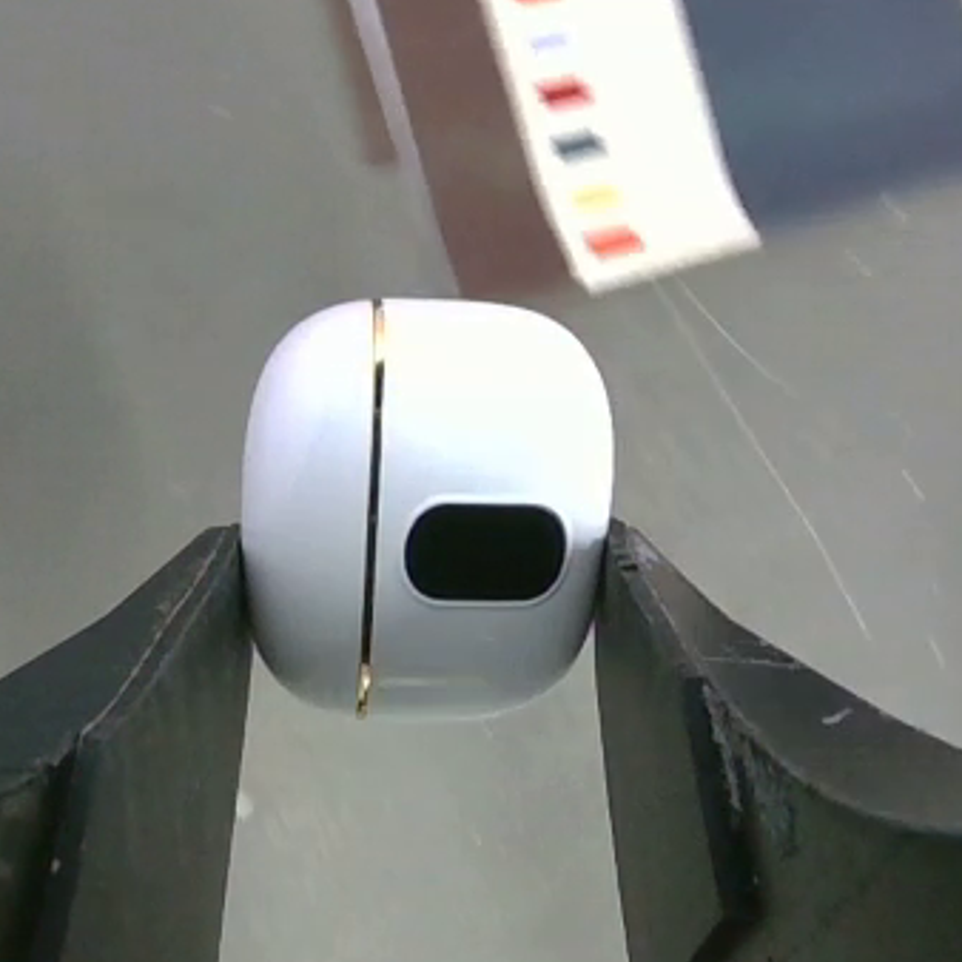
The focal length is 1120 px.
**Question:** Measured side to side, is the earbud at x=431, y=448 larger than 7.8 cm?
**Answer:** no

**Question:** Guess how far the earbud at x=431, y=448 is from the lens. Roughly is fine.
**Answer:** 0.12 m.

